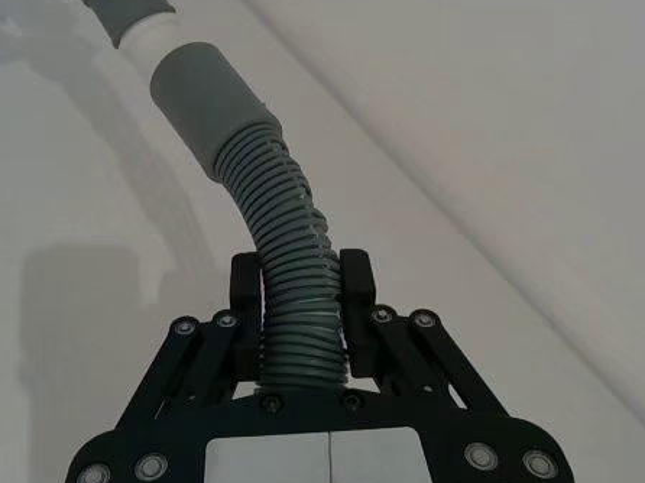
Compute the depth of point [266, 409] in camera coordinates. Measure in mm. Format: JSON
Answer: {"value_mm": 118}
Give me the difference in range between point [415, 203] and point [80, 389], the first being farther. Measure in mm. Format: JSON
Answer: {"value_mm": 165}
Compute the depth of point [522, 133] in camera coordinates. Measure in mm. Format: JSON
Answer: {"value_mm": 383}
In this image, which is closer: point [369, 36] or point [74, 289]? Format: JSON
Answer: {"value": "point [74, 289]"}
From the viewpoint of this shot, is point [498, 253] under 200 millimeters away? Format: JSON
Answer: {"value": false}
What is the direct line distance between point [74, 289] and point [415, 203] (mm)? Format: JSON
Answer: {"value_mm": 243}
